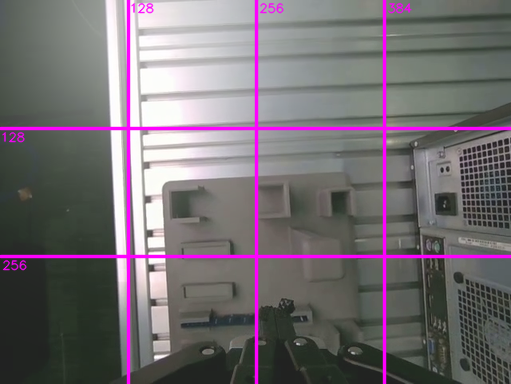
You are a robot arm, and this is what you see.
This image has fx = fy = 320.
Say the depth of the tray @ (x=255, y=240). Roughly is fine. Close to 361 mm.
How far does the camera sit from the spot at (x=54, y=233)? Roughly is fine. 1164 mm or so.
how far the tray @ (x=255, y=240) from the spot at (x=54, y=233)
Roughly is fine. About 1098 mm, straight-line.
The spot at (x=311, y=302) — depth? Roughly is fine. 360 mm.
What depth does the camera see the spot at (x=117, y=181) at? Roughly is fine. I'd say 366 mm.
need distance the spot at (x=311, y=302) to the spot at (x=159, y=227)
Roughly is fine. Roughly 194 mm in a straight line.
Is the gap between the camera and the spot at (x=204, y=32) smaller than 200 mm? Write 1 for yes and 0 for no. 0
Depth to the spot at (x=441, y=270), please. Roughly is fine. Looks like 323 mm.
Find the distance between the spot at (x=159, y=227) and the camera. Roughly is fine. I'd say 367 mm.
